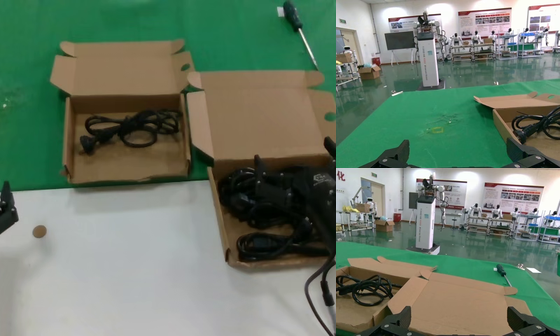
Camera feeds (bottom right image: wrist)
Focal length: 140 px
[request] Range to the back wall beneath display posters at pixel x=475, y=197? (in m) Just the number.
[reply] 6.389
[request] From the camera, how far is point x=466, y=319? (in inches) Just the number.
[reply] 11.7
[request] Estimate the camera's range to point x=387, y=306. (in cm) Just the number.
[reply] 30.1
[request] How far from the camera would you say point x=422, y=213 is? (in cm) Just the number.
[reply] 243.9
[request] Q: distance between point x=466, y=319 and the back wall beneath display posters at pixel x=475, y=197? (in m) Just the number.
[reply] 6.784
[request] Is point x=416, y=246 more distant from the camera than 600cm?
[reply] no
